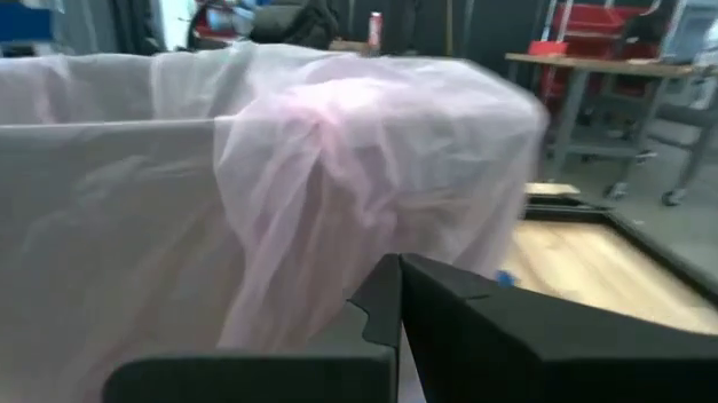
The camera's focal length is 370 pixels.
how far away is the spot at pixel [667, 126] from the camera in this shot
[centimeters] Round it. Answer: 307 centimeters
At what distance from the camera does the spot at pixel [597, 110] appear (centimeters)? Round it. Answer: 344 centimeters
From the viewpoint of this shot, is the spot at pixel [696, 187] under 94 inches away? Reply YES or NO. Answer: NO
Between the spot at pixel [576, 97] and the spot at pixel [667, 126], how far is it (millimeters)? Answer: 1135 millimeters
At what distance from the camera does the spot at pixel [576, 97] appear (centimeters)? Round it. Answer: 263 centimeters
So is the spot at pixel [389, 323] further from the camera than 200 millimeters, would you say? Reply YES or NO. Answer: NO
